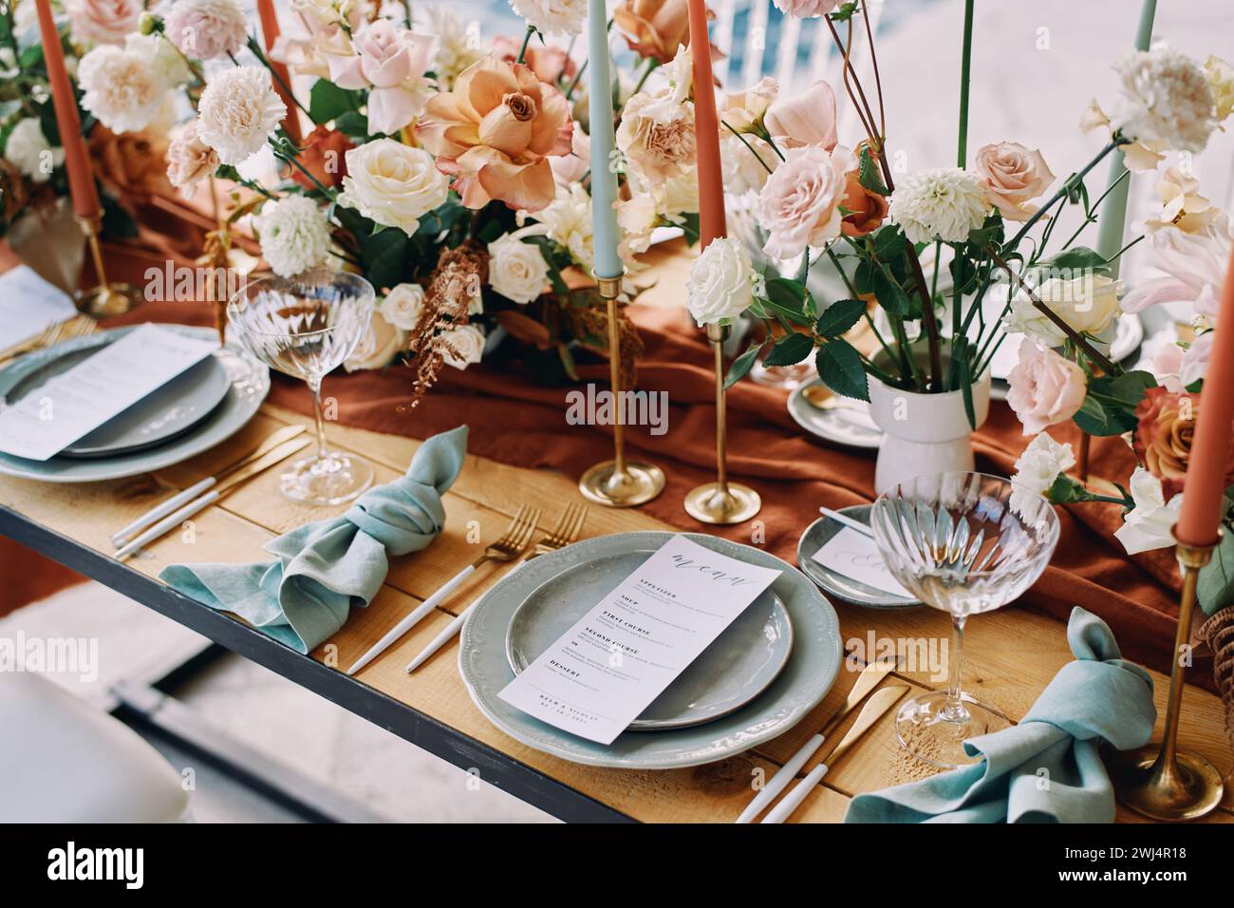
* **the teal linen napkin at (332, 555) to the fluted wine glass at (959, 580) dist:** 49 cm.
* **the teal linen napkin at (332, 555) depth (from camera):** 141 cm.
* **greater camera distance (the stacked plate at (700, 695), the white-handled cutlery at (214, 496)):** The white-handled cutlery.
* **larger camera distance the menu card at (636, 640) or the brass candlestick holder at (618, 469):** The brass candlestick holder.
